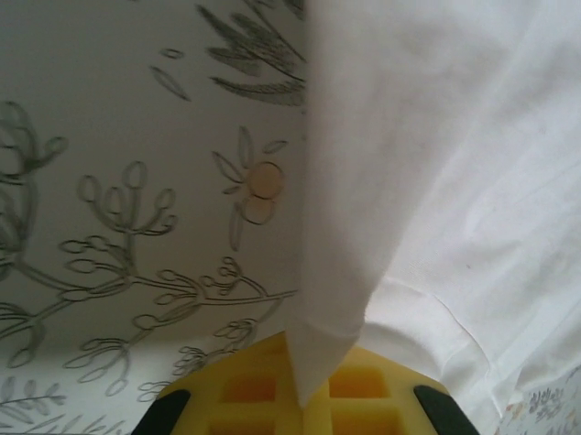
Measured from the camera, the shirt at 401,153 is 12 centimetres away.
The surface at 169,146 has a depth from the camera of 8 centimetres.
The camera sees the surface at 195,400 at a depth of 6 centimetres.
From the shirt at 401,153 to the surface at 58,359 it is 11 centimetres.
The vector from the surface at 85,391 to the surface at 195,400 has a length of 5 centimetres.
